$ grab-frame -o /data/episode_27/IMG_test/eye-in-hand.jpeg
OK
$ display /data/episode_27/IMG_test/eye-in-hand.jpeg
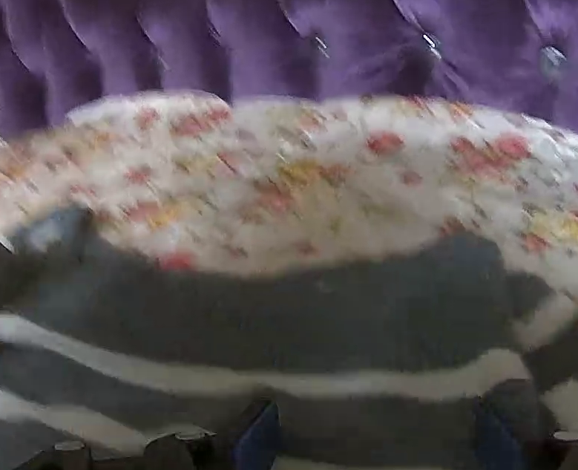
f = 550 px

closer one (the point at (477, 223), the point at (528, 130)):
the point at (477, 223)
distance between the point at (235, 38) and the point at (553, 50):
26.9cm
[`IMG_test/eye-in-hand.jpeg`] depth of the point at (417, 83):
37.3cm
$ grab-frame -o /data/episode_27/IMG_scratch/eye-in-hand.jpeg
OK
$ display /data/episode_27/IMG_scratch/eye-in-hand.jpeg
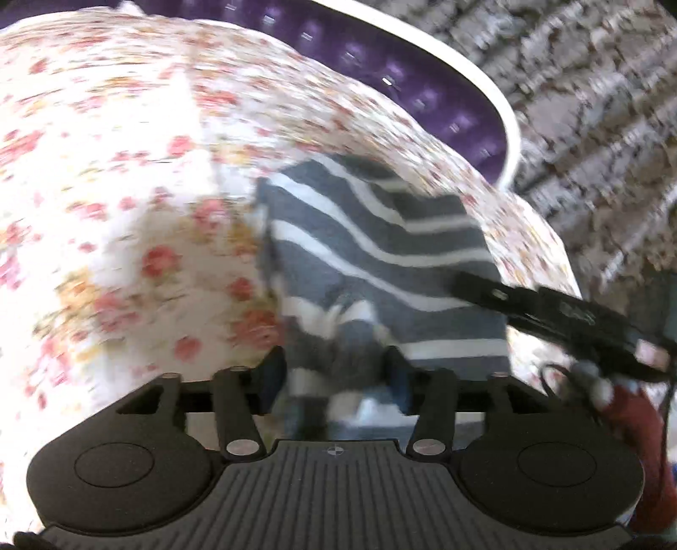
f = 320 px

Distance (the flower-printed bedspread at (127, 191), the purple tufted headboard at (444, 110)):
62.5cm
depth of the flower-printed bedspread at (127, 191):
17.1cm
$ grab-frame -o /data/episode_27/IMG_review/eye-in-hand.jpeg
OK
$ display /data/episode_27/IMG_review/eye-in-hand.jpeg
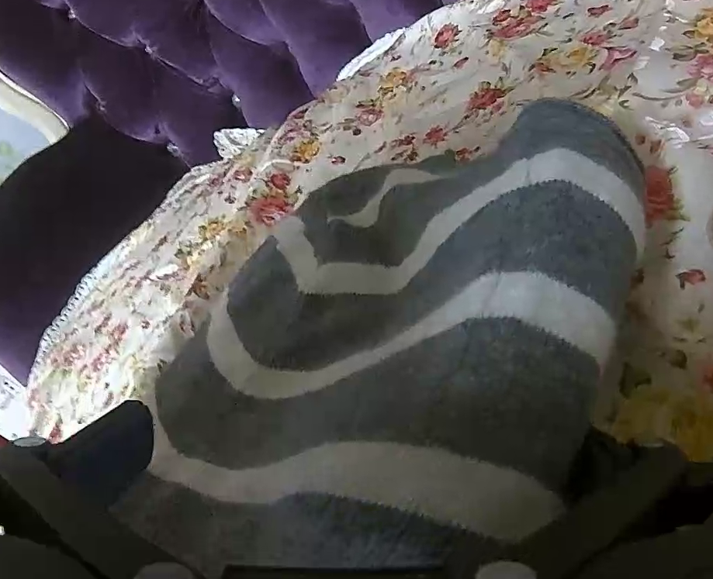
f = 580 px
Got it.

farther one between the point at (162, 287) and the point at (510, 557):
the point at (162, 287)
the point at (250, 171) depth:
47.9cm
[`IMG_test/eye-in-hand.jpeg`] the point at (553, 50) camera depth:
30.9cm
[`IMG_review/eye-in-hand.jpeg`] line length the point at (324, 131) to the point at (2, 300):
46.0cm
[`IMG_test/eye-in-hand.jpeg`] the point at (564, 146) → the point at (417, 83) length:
11.6cm
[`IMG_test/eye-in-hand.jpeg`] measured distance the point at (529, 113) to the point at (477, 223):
12.7cm
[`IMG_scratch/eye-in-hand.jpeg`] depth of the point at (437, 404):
7.7cm
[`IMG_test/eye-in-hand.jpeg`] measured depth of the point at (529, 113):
33.3cm
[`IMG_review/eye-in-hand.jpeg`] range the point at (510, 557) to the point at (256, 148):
48.0cm
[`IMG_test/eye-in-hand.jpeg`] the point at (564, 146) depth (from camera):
30.2cm
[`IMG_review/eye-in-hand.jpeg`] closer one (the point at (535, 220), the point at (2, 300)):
the point at (535, 220)
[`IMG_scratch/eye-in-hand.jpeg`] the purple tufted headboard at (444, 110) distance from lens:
57.1cm
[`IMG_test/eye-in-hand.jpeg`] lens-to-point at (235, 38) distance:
46.5cm
